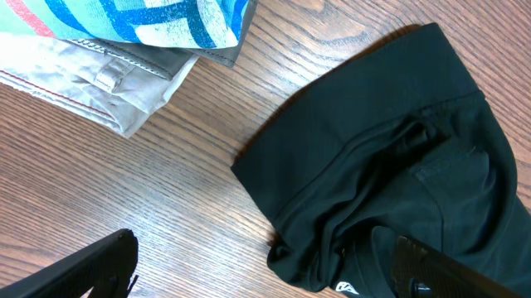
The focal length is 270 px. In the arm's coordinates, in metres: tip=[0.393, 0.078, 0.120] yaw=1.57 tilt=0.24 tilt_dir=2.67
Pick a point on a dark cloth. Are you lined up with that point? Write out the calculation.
Dark cloth: pixel (378, 162)
Where the gripper would land: (248, 157)
Error right in the image: about 0.103 m
Error up in the image: about -0.005 m
Image right, in the arm's axes = (cos(yaw), sin(yaw)) = (cos(1.57), sin(1.57)) = (0.001, 1.000)
Image up, in the arm's axes = (-sin(yaw), cos(yaw)) = (-1.000, 0.001)
Move = error right * image right + error up * image up = 0.103 * (0.001, 1.000) + (-0.005) * (-1.000, 0.001) = (0.005, 0.103) m
New position = tip + move = (0.393, 0.078) + (0.005, 0.103) = (0.398, 0.181) m
Length of the move = sqrt(0.005^2 + 0.103^2) = 0.103 m
Lined up (within 0.02 m)? 0.103 >= 0.02, so no
